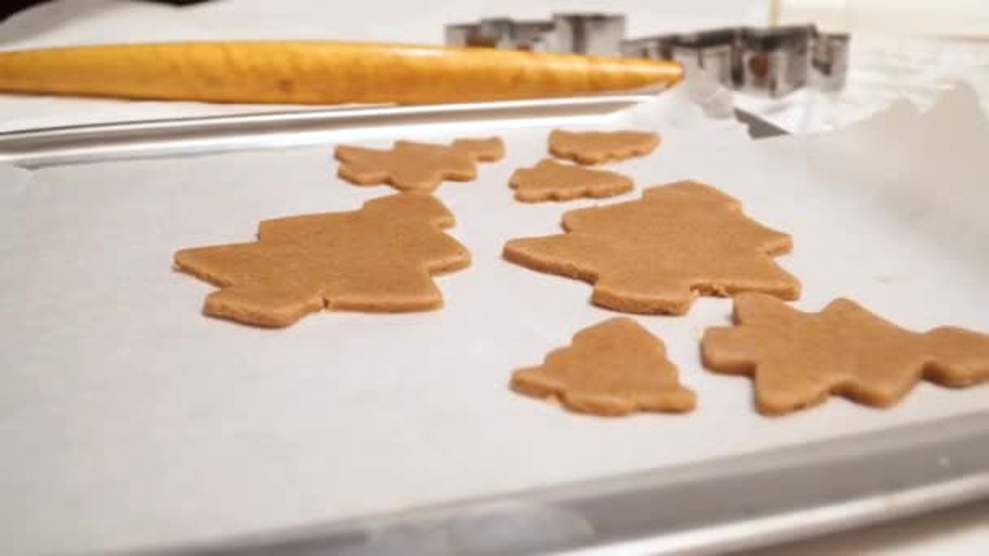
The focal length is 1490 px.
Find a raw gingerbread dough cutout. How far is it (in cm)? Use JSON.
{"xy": [334, 262], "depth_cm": 44.9}
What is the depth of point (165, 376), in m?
0.400
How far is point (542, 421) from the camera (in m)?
0.384
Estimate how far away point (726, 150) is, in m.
0.539
